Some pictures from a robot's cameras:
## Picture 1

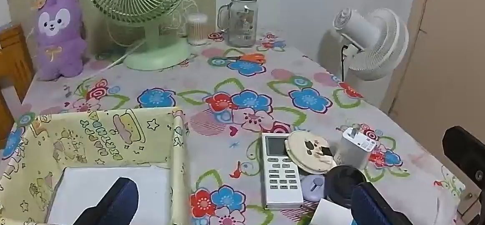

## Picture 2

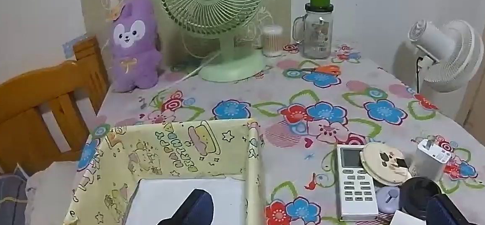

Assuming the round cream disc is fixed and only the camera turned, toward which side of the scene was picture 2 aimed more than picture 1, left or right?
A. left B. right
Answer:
A.
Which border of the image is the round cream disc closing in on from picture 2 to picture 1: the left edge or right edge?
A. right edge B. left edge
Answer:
B.
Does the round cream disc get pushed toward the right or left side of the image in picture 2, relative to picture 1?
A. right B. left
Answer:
A.
